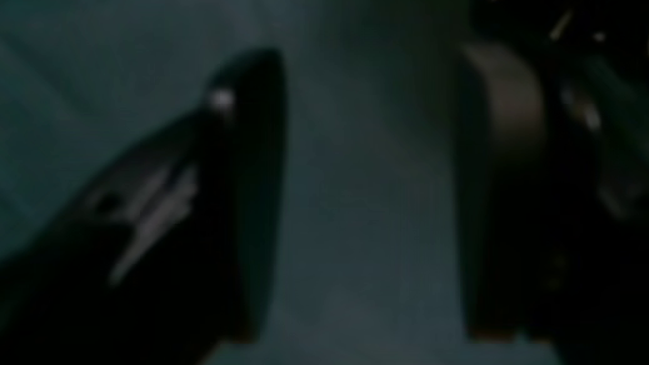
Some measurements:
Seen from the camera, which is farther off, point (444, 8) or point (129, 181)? point (444, 8)
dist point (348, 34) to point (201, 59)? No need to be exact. about 5 cm
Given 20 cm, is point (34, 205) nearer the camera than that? no
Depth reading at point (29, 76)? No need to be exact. about 25 cm
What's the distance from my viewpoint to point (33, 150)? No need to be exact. about 24 cm
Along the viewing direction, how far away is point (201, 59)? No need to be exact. about 25 cm
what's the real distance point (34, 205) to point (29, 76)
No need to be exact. about 5 cm
